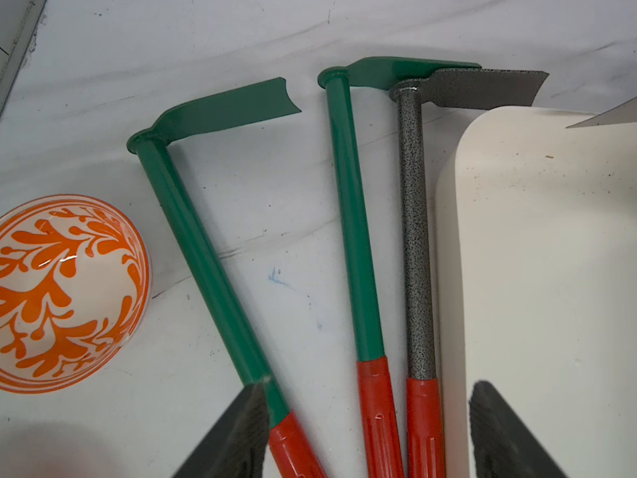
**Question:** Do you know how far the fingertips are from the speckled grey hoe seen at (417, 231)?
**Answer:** I estimate 212 mm.

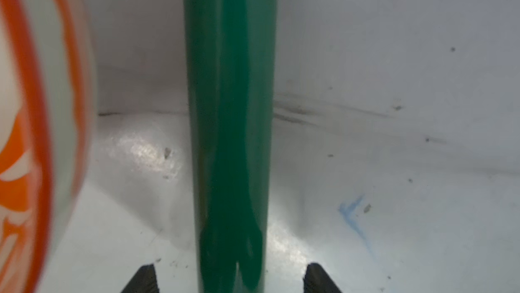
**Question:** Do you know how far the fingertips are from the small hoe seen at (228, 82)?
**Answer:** I estimate 61 mm.

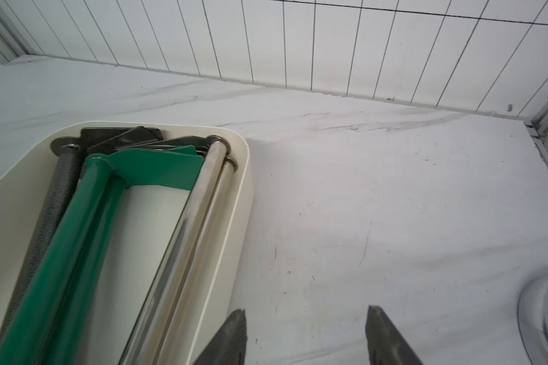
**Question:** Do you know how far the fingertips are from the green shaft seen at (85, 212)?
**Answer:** I estimate 285 mm.

